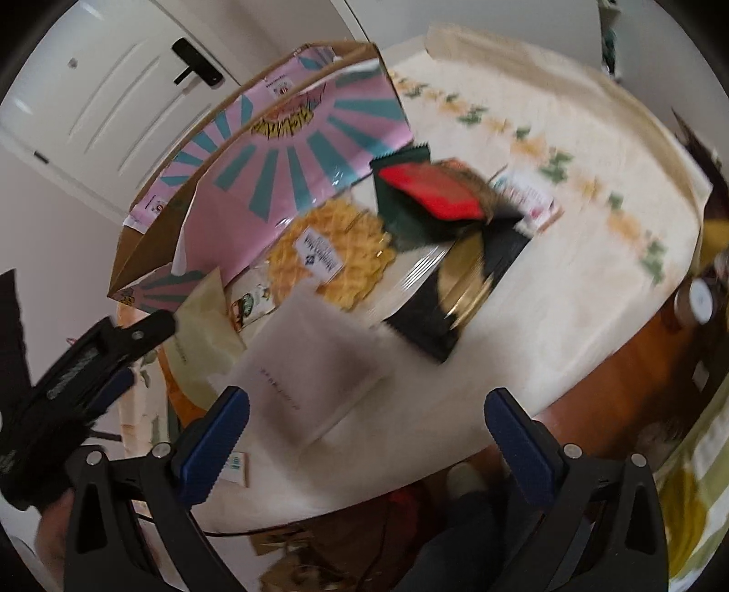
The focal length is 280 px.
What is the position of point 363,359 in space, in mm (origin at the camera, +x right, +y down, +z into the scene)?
(0, 27, 150)

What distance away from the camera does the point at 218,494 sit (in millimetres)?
180

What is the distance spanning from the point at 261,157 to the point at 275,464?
8.57 inches

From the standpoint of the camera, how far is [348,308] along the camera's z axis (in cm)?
17.9

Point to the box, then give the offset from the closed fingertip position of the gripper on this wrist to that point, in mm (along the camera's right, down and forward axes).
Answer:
[273, 150], offset (-67, -152, 41)

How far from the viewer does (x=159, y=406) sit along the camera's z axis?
0.25 metres

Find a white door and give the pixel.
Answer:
(91, 91)

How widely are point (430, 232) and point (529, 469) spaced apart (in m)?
0.15

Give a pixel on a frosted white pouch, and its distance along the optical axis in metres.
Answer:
[314,373], 0.145 metres

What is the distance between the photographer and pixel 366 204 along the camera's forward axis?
21.0 cm

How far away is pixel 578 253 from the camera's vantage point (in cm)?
13.0

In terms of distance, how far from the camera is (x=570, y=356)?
0.12 meters

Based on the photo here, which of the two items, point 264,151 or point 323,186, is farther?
point 323,186

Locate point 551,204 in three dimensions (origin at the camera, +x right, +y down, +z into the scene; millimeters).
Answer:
(125, -71, 146)

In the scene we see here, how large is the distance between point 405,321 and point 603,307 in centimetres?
11.9

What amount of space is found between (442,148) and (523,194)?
3.32 inches

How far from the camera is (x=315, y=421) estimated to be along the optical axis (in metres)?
0.15

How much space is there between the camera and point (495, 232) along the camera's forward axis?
152 mm

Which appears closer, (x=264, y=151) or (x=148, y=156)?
(x=264, y=151)

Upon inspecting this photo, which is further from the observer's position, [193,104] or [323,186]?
[193,104]
